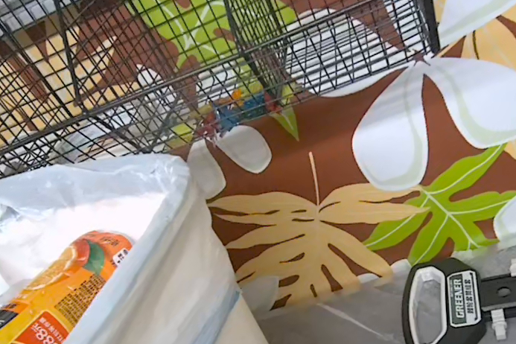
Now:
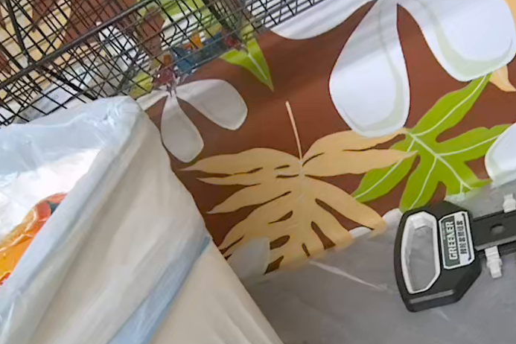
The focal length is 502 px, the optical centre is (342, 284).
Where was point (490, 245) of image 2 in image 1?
[496, 307]
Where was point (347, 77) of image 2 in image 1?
[370, 134]
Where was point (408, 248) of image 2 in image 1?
[416, 301]
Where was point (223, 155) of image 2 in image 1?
[244, 195]
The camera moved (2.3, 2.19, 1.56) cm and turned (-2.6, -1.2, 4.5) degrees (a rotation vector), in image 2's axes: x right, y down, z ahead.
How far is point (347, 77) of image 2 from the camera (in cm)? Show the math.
Same point in image 1: (370, 134)
Lens distortion: small, but non-square pixels can throw off triangulation
Depth ≈ 49.9 cm
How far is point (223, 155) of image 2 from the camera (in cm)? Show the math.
Same point in image 1: (244, 195)
Lens distortion: small, but non-square pixels can throw off triangulation
Depth ≈ 55.2 cm
